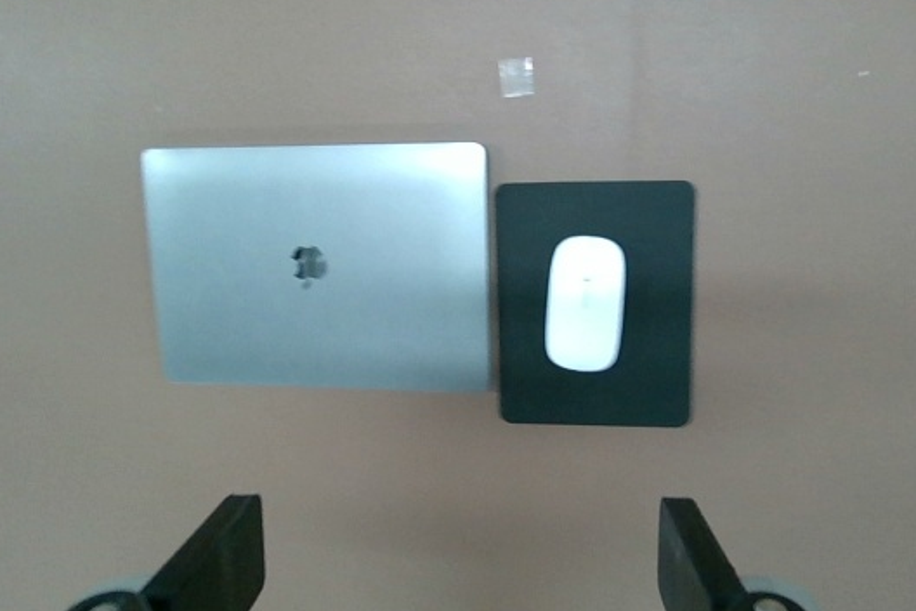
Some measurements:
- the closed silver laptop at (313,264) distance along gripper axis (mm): 410
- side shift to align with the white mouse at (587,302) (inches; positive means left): -3.0
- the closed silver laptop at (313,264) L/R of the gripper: left
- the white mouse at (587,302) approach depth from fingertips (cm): 39.2
